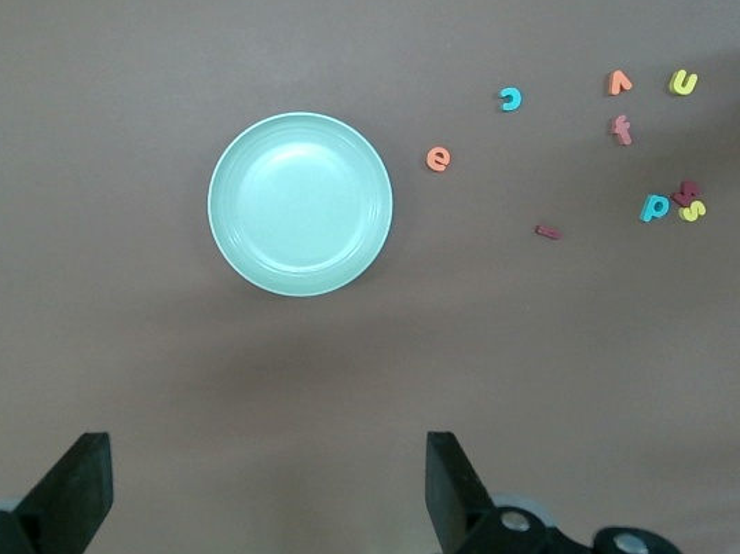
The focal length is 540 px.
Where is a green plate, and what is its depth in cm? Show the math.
Position in the image: (301, 189)
Edge pixels: (208, 204), (391, 204)
Size in the image = 391 - 208 = 183 px
Physical size: about 19.6 cm
Distance from the camera = focal length * physical size / size in the image = 540 * 19.6 / 183 = 57.8 cm
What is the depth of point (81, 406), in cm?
62.6
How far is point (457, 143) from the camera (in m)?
0.590
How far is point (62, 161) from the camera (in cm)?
58.2
